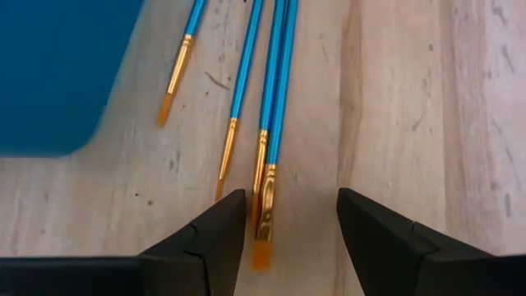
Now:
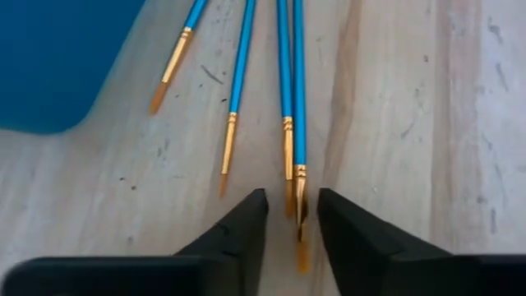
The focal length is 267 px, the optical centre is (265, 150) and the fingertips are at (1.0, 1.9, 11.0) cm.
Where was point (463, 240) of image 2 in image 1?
[480, 227]
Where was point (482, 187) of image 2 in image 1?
[494, 173]
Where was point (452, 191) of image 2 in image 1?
[465, 179]
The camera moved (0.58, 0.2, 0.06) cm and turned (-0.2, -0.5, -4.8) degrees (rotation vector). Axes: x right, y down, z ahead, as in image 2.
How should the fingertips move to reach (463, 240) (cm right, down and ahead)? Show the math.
Match in image 1: (480, 227)
Lens distortion: small
Corrected for the turn = (480, 227) rotated by (0.2, 0.5, 4.8) degrees = (476, 244)
Shift in x = 476 - 463 = 13 px
Pixels from centre = 476 - 265 = 211 px
Depth = (focal length × move right - pixels from centre × move ahead) / shift = (267 × 0.58 - 211 × 0.06) / 13 = (154.86 - 12.66) / 13 = 142.2 / 13 = 10.9 cm
Right of the camera = (x - centre x) × depth / focal length = (463 - 265) × 10.9 / 267 = 8.1 cm
Down from the camera = (y - centre y) × depth / focal length = (240 - 150) × 10.9 / 267 = 3.7 cm
From the fingertips = (right, down, depth) - fingertips = (8.1, 3.7, 10.9) - (1.0, 1.9, 11.0) = (7.1, 1.8, -0.1) cm
Would the fingertips close on that exact spot? no
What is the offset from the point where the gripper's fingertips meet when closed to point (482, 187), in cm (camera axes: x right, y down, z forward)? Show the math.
Match in image 1: (494, 173)
Lens distortion: small
Corrected for the turn = (494, 173) rotated by (0.2, 0.5, 4.8) degrees = (495, 192)
Shift in x = 495 - 482 = 13 px
Pixels from centre = 495 - 265 = 230 px
Depth = (focal length × move right - pixels from centre × move ahead) / shift = (267 × 0.58 - 230 × 0.06) / 13 = (154.86 - 13.8) / 13 = 141.06 / 13 = 10.9 cm
Right of the camera = (x - centre x) × depth / focal length = (482 - 265) × 10.9 / 267 = 8.9 cm
Down from the camera = (y - centre y) × depth / focal length = (187 - 150) × 10.9 / 267 = 1.5 cm
From the fingertips = (right, down, depth) - fingertips = (8.9, 1.5, 10.9) - (1.0, 1.9, 11.0) = (7.9, -0.4, -0.1) cm
Would the fingertips close on that exact spot? no
